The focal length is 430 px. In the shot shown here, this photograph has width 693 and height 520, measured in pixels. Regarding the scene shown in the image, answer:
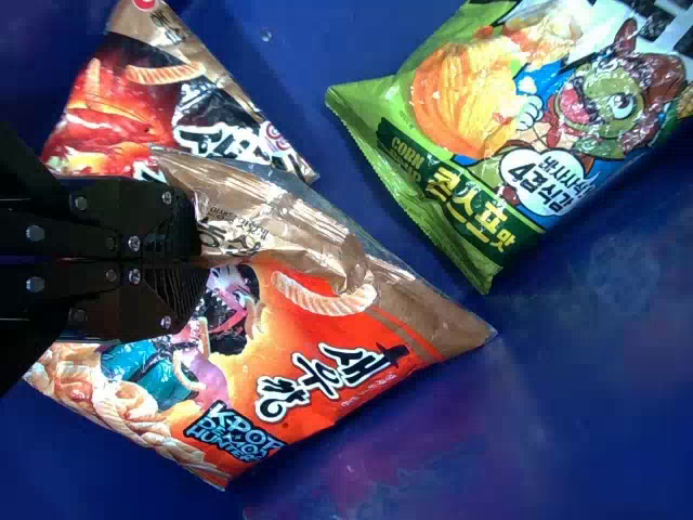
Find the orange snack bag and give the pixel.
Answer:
(326, 336)

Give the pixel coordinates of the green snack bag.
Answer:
(455, 164)

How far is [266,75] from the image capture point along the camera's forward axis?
9.65 inches
